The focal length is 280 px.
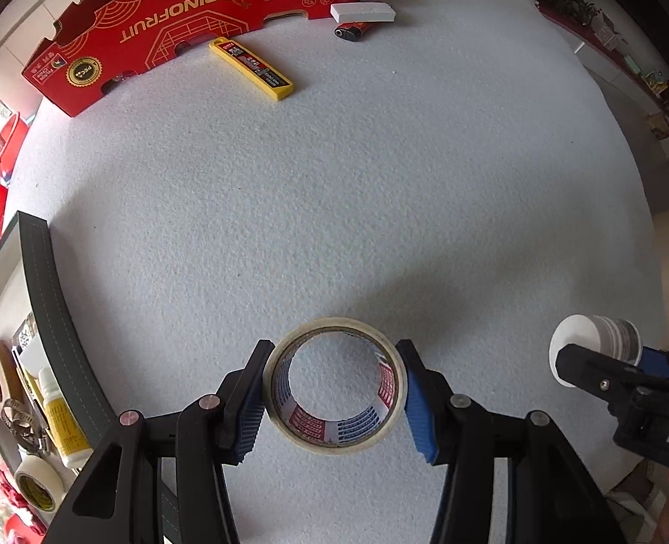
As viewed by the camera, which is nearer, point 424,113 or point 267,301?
point 267,301

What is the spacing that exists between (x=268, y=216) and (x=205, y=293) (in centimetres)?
5.3

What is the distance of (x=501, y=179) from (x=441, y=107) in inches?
2.55

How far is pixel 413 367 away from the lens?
3.68 inches

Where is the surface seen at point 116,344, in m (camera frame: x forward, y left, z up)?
(0.132, 0.134, -0.044)

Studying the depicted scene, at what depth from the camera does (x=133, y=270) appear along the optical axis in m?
0.139

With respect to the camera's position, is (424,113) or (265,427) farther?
(424,113)

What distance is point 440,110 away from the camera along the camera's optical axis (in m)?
0.164

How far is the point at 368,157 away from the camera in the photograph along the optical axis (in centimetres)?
15.5

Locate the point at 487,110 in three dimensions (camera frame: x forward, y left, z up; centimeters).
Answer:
(16.8, -11.6, 12.3)

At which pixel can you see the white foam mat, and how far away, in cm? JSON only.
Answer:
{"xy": [341, 169], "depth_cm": 15.3}

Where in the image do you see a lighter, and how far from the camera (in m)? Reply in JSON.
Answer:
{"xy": [353, 33], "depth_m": 0.160}

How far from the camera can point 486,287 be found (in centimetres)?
15.0

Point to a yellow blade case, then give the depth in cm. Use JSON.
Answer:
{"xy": [251, 68], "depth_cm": 15.1}

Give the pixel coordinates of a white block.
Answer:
(363, 12)

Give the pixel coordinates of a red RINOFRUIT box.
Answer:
[166, 30]

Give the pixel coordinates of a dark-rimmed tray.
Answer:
[48, 312]

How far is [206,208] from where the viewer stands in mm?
146

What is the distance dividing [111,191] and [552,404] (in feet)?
1.129

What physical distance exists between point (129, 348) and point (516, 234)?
251 millimetres

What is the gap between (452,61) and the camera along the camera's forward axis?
17.3 centimetres

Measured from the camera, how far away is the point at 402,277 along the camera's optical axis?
0.483 feet

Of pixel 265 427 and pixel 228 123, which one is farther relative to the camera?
pixel 228 123
